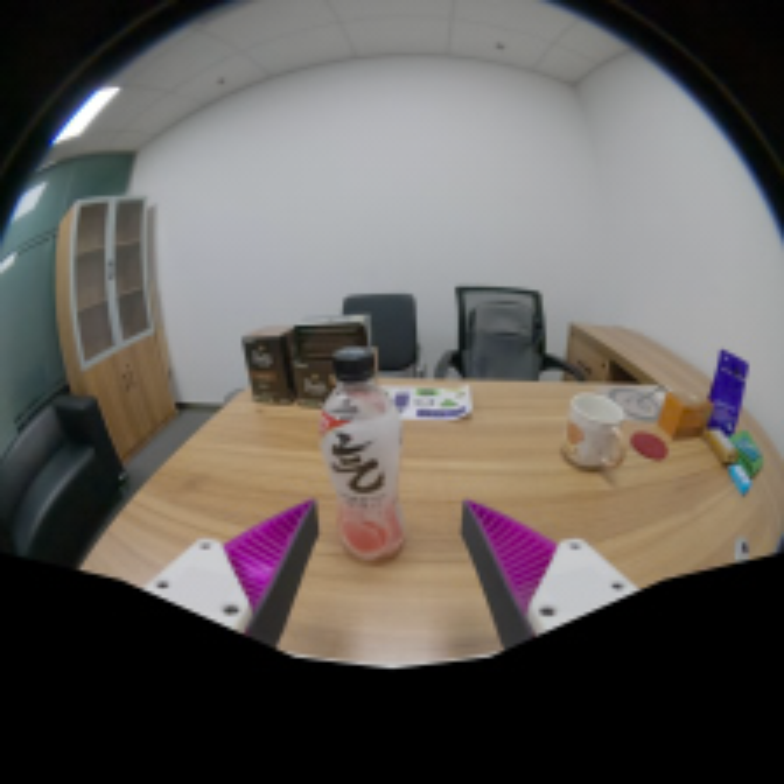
Q1. The bottle width?
A1. 0.055 m

Q2. I'm trying to tell which is farther from the camera, the cup or the bottle.
A2. the cup

